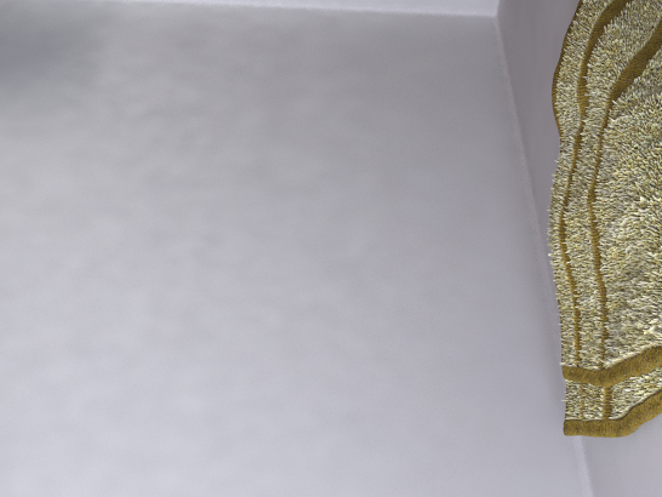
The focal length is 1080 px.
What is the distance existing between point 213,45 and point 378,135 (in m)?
0.43

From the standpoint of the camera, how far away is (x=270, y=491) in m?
1.43

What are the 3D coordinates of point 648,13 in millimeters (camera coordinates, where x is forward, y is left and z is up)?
(1425, -424, 314)

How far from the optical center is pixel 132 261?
5.67ft

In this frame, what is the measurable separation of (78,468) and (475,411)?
555 mm

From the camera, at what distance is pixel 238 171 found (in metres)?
1.90

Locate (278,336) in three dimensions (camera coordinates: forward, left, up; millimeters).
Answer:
(1627, 79, -132)

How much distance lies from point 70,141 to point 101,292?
0.39m

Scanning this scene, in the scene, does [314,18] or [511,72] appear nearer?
[511,72]

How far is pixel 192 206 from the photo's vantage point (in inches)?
71.9

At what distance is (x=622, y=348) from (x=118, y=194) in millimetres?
965

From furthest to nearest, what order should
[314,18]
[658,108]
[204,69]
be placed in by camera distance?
1. [314,18]
2. [204,69]
3. [658,108]

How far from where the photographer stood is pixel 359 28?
2.25m

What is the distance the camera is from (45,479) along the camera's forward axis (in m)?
1.43

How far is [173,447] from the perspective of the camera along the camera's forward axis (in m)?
1.48

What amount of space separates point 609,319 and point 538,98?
2.21ft

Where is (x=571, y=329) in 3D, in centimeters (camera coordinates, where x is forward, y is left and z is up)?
(138, -31, -10)

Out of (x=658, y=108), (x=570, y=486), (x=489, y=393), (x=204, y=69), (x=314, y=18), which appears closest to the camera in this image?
(x=658, y=108)

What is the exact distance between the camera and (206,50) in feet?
7.10

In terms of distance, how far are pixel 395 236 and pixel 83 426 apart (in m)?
0.60

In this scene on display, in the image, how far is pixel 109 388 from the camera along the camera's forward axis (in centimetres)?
154

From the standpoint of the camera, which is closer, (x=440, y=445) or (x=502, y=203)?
(x=440, y=445)

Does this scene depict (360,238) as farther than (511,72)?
No
